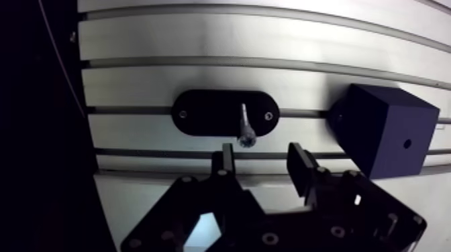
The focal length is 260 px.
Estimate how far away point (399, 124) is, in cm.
18.5
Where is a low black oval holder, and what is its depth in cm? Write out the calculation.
Pixel: (207, 109)
Endpoints: (171, 111), (279, 115)
Size in the image = sqrt((279 - 171)**2 + (115 - 111)**2) = 108 px
True size ~ 10.4 cm
Depth = focal length * true size / size in the image = 260 * 10.4 / 108 = 25.0 cm
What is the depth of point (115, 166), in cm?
28.1
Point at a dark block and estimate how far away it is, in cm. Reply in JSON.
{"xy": [381, 119], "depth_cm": 19.0}
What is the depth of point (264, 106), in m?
0.243
